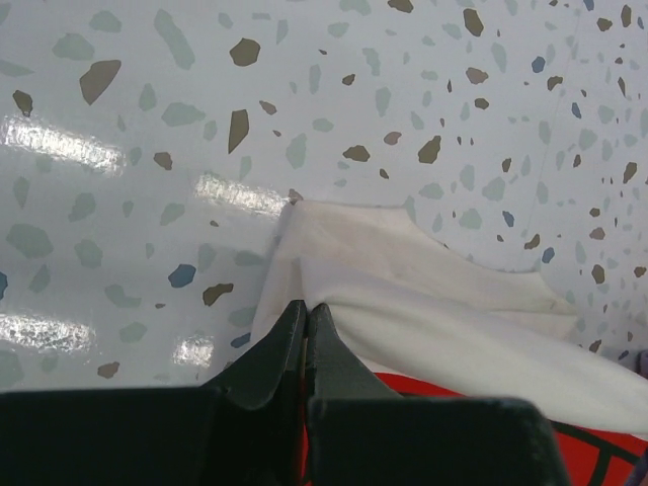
The distance from the camera to point column 196, row 22 is 218 mm.
Checking point column 574, row 333 against point column 536, row 366, the one with less depth is point column 536, row 366.
Along the optical axis, point column 530, row 54 lies beyond point column 77, row 345 by 104 mm.
As far as I can tell, the white cloth seen at column 425, row 304 is 182 mm from the camera.
Behind point column 270, row 293, at a greater camera distance, sits point column 632, row 230, by 134 mm.
